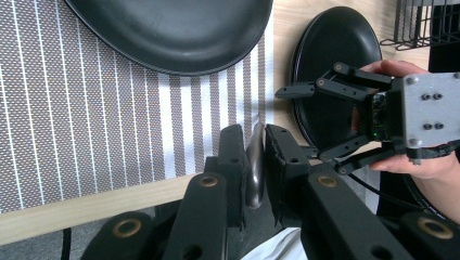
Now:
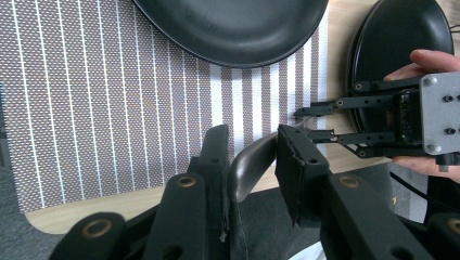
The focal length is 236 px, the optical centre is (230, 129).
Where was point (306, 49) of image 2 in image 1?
[253, 56]
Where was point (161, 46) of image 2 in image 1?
[106, 53]
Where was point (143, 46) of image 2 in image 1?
[88, 54]
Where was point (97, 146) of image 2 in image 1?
[38, 154]
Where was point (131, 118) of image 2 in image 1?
[76, 125]
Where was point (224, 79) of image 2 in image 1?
[172, 86]
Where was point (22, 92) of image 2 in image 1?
out of view
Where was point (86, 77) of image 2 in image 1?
[24, 84]
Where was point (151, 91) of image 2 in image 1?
[97, 98]
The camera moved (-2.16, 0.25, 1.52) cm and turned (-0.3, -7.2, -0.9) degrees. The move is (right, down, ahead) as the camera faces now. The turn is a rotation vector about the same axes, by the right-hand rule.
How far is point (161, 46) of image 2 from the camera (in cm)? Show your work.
Match in image 1: (106, 53)
Lens distortion: small
With the camera's turn undone = (106, 53) rotated by (0.3, 7.2, 0.9) degrees = (143, 54)
Shift in x = 143 - 161 = -18 px
Pixels from centre = 143 - 230 = -87 px
Depth = (focal length * move right - pixels from centre * move ahead) / shift = (236 * (-2.16) - (-87) * 1.52) / (-18) = (-509.76 - (-132.24)) / (-18) = -377.52 / (-18) = 21.0 cm
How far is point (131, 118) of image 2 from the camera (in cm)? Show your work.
Match in image 1: (76, 125)
Lens distortion: small
With the camera's turn undone = (76, 125) rotated by (0.3, 7.2, 0.9) degrees = (115, 122)
Shift in x = 115 - 131 = -16 px
Pixels from centre = 115 - 230 = -115 px
Depth = (focal length * move right - pixels from centre * move ahead) / shift = (236 * (-2.16) - (-115) * 1.52) / (-16) = (-509.76 - (-174.8)) / (-16) = -334.96 / (-16) = 20.9 cm
